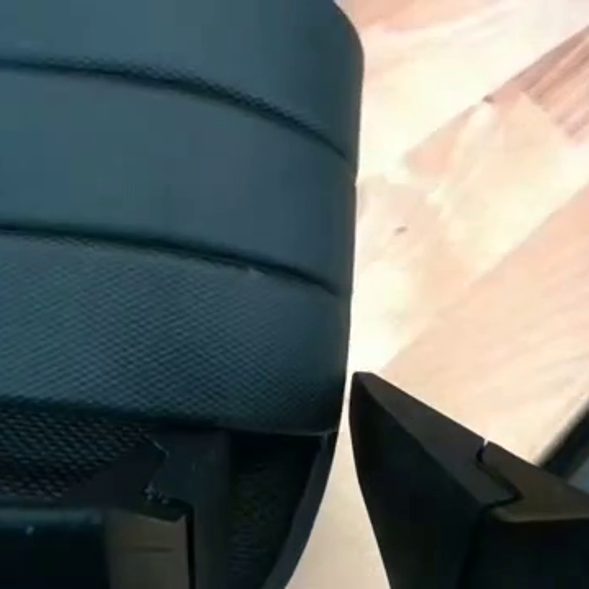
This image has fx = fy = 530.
Query: Please give the horizontal and the vertical move that line up the jaws with the ribbed strap @ (x=82, y=197).
Result: 0.033 m left and 0.042 m up.
